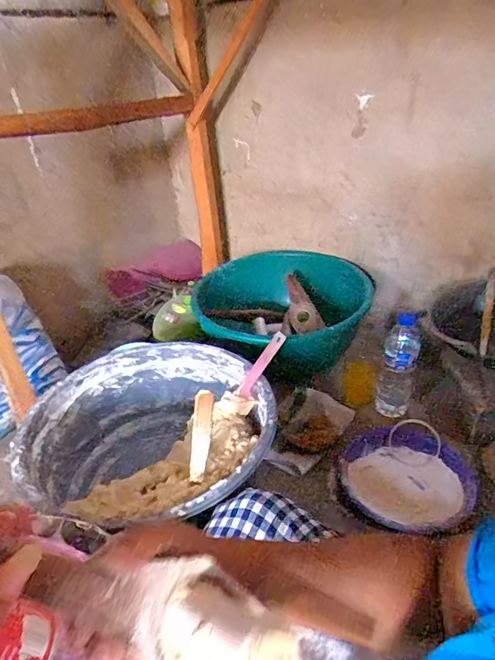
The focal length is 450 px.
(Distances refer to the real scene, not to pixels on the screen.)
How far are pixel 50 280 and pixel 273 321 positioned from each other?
0.581 m

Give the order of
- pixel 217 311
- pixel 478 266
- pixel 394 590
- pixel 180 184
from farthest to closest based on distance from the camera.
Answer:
pixel 180 184 → pixel 217 311 → pixel 478 266 → pixel 394 590

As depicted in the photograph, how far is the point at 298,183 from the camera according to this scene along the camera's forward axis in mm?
1193

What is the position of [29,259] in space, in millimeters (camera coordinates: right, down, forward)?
(-526, -170, 1086)

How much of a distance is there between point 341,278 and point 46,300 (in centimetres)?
76.7

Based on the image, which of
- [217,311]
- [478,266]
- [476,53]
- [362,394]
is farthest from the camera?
[217,311]

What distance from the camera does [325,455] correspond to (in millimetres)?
866

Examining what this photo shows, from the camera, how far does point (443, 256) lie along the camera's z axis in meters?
1.052

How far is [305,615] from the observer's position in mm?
311

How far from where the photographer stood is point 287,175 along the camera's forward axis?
1.196 meters

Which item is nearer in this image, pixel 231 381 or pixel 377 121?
pixel 231 381

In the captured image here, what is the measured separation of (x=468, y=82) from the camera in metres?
0.809

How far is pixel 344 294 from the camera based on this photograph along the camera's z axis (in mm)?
1221

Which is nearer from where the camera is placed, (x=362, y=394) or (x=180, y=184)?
(x=362, y=394)

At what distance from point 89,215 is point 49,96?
0.966 ft

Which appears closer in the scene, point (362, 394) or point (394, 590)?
point (394, 590)

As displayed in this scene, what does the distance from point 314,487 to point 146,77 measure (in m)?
0.967

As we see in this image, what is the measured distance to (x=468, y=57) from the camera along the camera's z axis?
0.716 meters

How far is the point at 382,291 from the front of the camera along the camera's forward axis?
119.6 centimetres

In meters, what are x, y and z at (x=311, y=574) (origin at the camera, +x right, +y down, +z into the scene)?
(0.047, 0.179, 0.329)

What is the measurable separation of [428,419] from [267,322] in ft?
1.613

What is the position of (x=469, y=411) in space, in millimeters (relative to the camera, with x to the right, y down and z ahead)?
(409, 150, 828)

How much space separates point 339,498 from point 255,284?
25.52 inches
